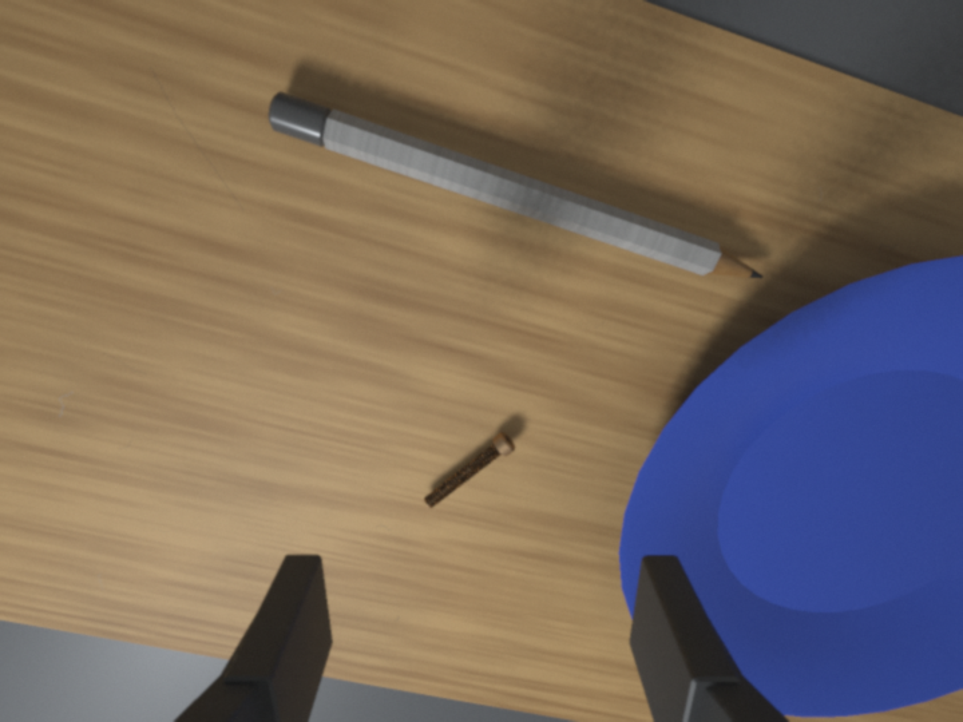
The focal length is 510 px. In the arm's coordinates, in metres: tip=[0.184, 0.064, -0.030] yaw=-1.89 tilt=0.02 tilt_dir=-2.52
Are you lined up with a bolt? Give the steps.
Bolt: at (471, 468)
Where the gripper would land: (477, 439)
Offset right in the picture: about -0.003 m
Offset up in the picture: about -0.008 m
Picture right, in the arm's axes = (cos(yaw), sin(yaw)) = (cos(-1.89), sin(-1.89)) = (-0.314, -0.949)
Picture up, in the arm's axes = (-sin(yaw), cos(yaw)) = (0.949, -0.314)
Move = offset right * picture right + offset up * picture up = -0.003 * (-0.314, -0.949) + (-0.008) * (0.949, -0.314) = (-0.007, 0.005) m
Goal = tip + move = (0.184, 0.064) + (-0.007, 0.005) = (0.177, 0.069) m
Length of the move = sqrt((-0.007)^2 + 0.005^2) = 0.009 m
Lined up (within 0.02 m)? 0.009 < 0.02, so yes
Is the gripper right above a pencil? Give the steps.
Pencil: at (499, 186)
Where the gripper would land: (477, 439)
Offset right in the picture: about 0.006 m
Offset up in the picture: about 0.084 m
Picture right, in the arm's axes = (cos(yaw), sin(yaw)) = (cos(-1.89), sin(-1.89)) = (-0.314, -0.949)
Picture up, in the arm's axes = (-sin(yaw), cos(yaw)) = (0.949, -0.314)
Move = offset right * picture right + offset up * picture up = 0.006 * (-0.314, -0.949) + 0.084 * (0.949, -0.314) = (0.078, -0.032) m
Goal = tip + move = (0.184, 0.064) + (0.078, -0.032) = (0.262, 0.032) m
Length of the move = sqrt(0.078^2 + (-0.032)^2) = 0.084 m
Lined up (within 0.02 m)? 0.084 >= 0.02, so no
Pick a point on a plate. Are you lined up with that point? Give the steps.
Plate: at (825, 498)
Where the gripper would land: (477, 439)
Offset right in the picture: about 0.125 m
Offset up in the picture: about -0.023 m
Picture right, in the arm's axes = (cos(yaw), sin(yaw)) = (cos(-1.89), sin(-1.89)) = (-0.314, -0.949)
Picture up, in the arm's axes = (-sin(yaw), cos(yaw)) = (0.949, -0.314)
Move = offset right * picture right + offset up * picture up = 0.125 * (-0.314, -0.949) + (-0.023) * (0.949, -0.314) = (-0.061, -0.111) m
Goal = tip + move = (0.184, 0.064) + (-0.061, -0.111) = (0.123, -0.047) m
Length of the move = sqrt((-0.061)^2 + (-0.111)^2) = 0.127 m
Lined up (within 0.02 m)? 0.127 >= 0.02, so no
